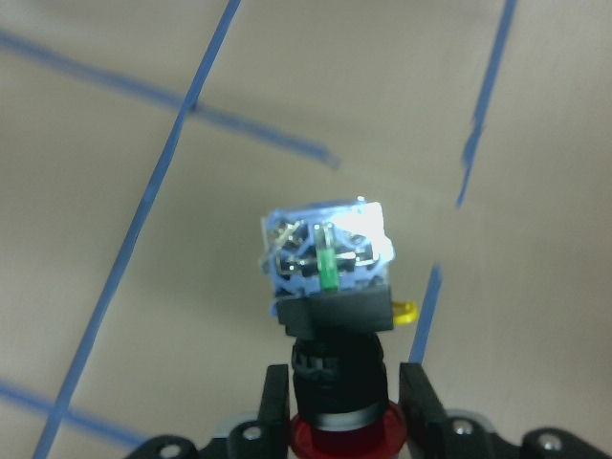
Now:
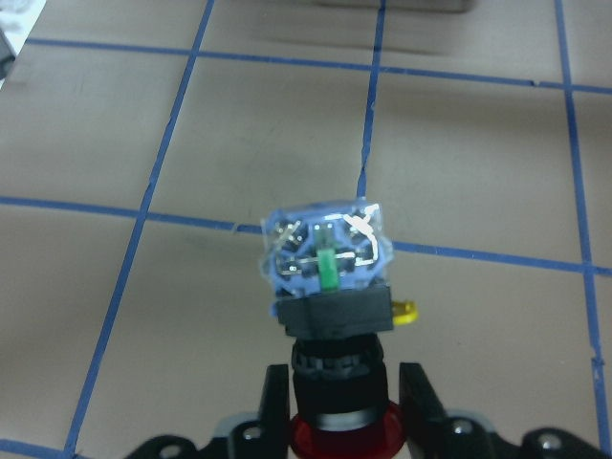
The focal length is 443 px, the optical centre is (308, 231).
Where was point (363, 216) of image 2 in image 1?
moved
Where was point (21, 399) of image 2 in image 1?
[131, 67]
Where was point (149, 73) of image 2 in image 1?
out of view
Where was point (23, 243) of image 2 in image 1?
out of view
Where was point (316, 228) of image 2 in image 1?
moved
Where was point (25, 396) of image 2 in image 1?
[135, 65]
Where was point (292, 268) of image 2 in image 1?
moved
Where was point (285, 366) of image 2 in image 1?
on the gripper
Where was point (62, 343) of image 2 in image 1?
[177, 22]
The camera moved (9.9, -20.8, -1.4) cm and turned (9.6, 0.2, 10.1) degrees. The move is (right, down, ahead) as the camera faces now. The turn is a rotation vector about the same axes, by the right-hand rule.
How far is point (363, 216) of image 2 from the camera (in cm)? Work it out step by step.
In image 1: it moved, so can't triangulate
Estimated depth ≈ 13.0 cm
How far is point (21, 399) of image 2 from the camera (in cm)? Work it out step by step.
In image 1: (131, 67)
Lens distortion: small
Corrected for the turn = (131, 67) rotated by (-9.6, -0.2, -10.1) degrees = (118, 178)
Disparity in y = 178 − 399 = -221 px
Pixels from centre = 178 − 231 = -53 px
Depth = (focal length × move down − pixels from centre × move ahead) ÷ disparity = (443 × (-20.8) − (-53) × (-1.4)) ÷ (-221) = (-9214.4 − 74.2) ÷ (-221) = -9288.6 ÷ (-221) = 42.0 cm
